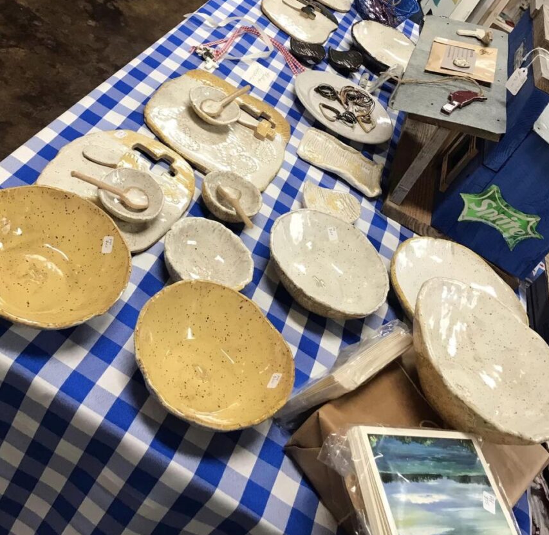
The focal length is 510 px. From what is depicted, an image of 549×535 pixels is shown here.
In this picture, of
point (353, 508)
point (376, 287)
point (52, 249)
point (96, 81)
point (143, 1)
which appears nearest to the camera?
point (353, 508)

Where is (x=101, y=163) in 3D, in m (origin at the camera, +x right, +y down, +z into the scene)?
(-0.36, -0.22, 1.07)

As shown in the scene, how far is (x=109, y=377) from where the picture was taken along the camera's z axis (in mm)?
820

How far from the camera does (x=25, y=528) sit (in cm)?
94

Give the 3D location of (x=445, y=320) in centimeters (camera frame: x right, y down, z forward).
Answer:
(31, 10, 94)

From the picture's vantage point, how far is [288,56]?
1.74 m

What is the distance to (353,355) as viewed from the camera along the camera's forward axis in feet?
2.80

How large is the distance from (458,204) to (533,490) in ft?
2.34

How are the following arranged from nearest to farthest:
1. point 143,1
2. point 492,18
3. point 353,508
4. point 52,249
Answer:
point 353,508 < point 52,249 < point 143,1 < point 492,18

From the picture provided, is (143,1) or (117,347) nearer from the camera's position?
(117,347)

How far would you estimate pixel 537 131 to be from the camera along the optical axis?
118 cm

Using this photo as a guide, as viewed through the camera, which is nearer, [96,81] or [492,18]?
[96,81]

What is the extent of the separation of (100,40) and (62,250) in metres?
2.25

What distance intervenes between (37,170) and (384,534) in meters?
0.90

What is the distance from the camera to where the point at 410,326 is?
1.14 meters

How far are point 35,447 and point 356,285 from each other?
2.31 ft

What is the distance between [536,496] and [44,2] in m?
3.11

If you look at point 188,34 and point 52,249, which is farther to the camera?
point 188,34

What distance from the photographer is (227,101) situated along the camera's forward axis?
137 centimetres

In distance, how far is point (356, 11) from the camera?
226 centimetres

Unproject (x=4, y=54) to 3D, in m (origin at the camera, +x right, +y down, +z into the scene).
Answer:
(-1.26, -0.99, 2.37)

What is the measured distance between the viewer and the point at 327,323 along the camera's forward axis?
1.09 metres

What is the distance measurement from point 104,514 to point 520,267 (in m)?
1.13
